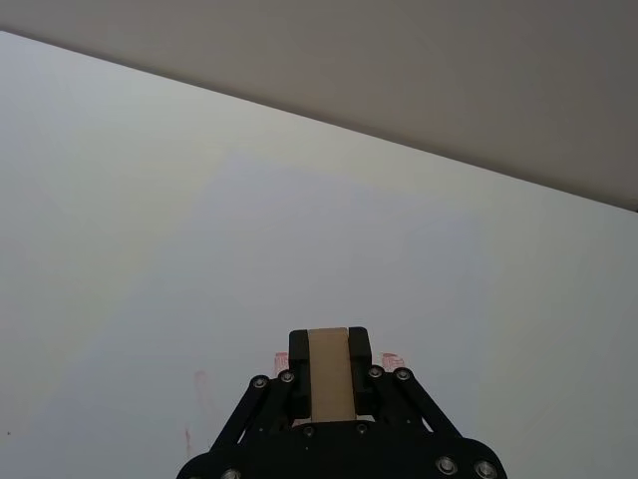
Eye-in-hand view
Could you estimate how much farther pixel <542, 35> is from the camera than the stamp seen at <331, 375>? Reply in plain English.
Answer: By about 10.4 cm.
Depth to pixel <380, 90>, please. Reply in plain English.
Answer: That's 32.4 cm.
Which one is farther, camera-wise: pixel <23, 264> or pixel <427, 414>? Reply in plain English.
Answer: Probably pixel <23, 264>.
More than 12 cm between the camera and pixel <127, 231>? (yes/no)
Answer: yes
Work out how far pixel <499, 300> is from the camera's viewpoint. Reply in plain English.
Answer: That's 24.5 cm.
